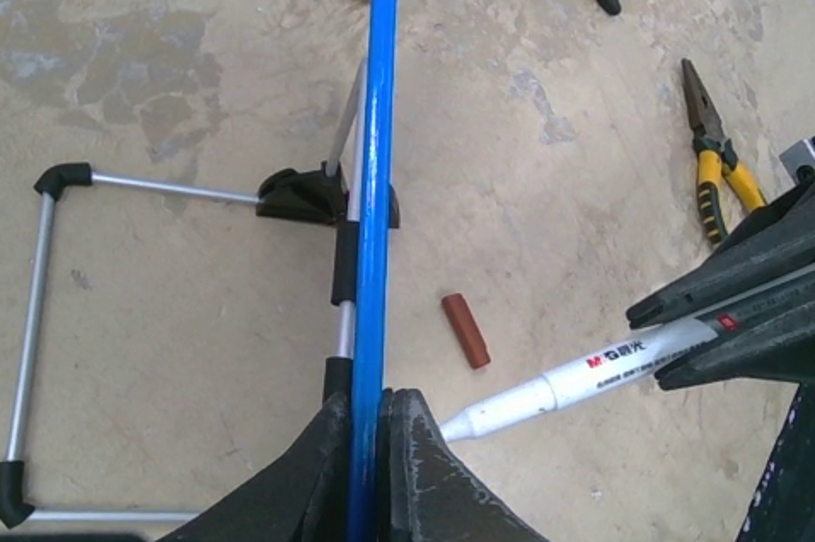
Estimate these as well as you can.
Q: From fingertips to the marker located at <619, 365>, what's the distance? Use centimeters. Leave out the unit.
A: 6.0
